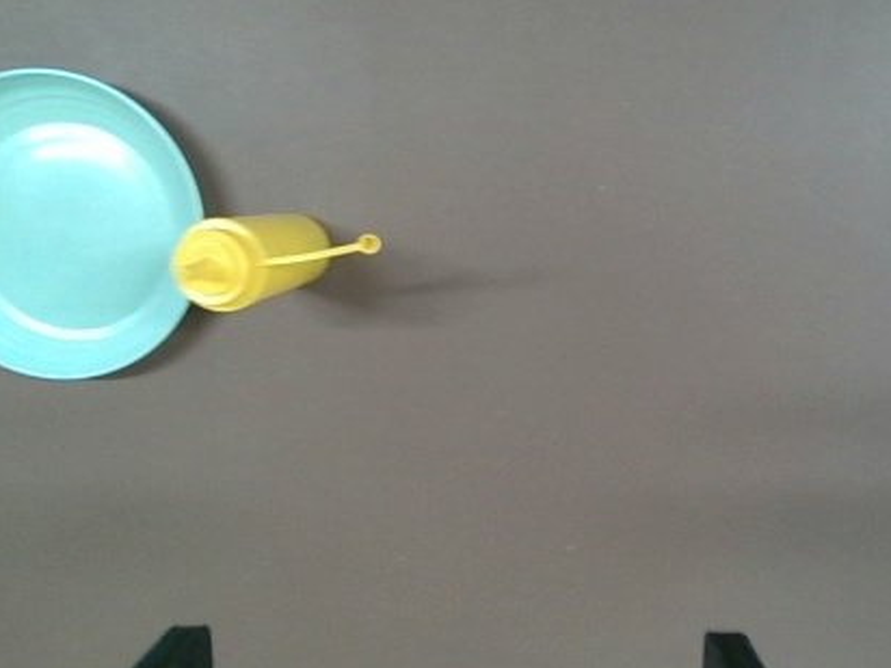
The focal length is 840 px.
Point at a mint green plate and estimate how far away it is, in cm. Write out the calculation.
Location: (46, 195)
Edges: (19, 373), (70, 75)
Apparent size = √((70 - 19)² + (373 - 75)²) = 302 px
Physical size ≈ 19.8 cm
Distance from the camera = focal length · physical size / apparent size = 840 · 19.8 / 302 = 55.1 cm
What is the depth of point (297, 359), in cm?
57.2
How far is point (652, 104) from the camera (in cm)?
53.9
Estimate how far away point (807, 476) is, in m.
0.58
